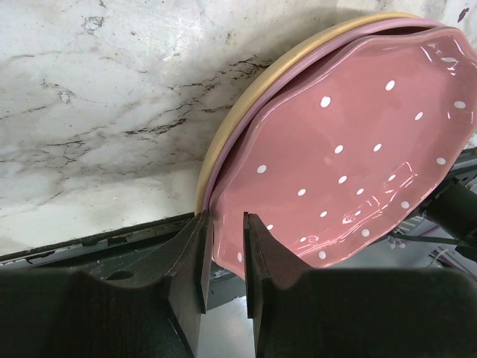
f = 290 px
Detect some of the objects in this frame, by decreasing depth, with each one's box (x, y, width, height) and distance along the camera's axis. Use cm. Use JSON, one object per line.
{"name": "mauve plate", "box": [210, 28, 267, 249], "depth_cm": 18.8}
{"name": "mauve plate", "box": [198, 18, 245, 192], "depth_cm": 13.6}
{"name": "beige plate", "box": [196, 13, 222, 199], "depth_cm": 12.7}

